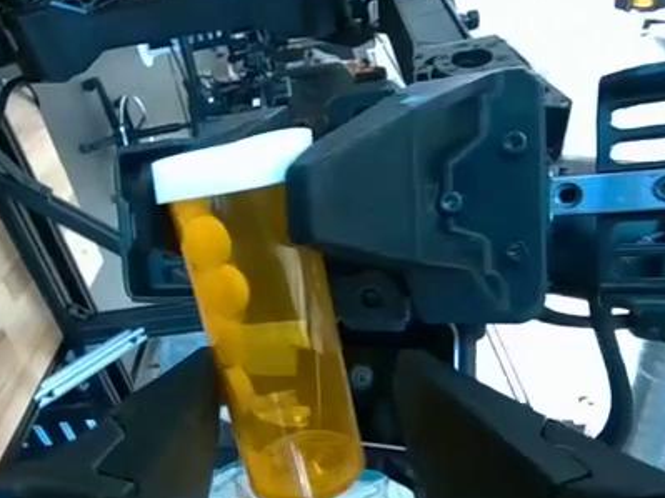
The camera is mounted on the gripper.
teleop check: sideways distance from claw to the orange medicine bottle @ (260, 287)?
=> Looks like 0.5 in left.
